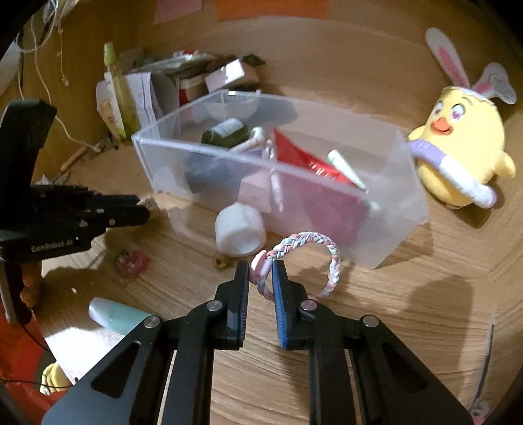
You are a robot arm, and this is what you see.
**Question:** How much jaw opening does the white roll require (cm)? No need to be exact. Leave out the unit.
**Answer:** 4

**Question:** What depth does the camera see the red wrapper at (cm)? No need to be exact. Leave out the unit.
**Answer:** 16

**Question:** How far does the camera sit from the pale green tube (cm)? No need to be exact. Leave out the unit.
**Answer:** 11

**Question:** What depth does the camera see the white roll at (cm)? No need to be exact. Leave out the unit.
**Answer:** 14

